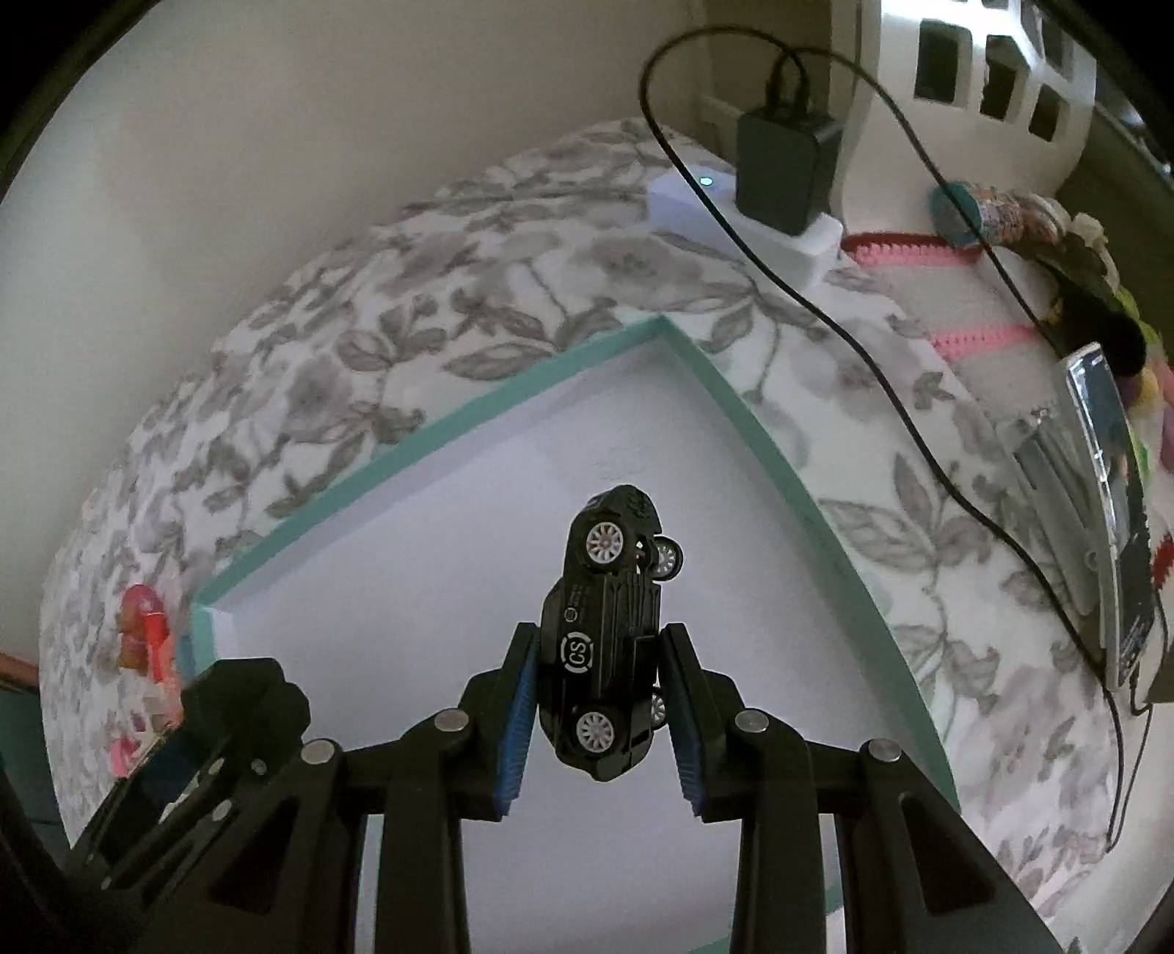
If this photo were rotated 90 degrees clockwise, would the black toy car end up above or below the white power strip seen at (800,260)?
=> above
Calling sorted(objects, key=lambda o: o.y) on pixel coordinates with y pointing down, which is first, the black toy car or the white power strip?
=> the white power strip
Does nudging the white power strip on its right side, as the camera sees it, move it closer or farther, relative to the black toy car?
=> closer
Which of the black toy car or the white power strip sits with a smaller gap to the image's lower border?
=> the black toy car
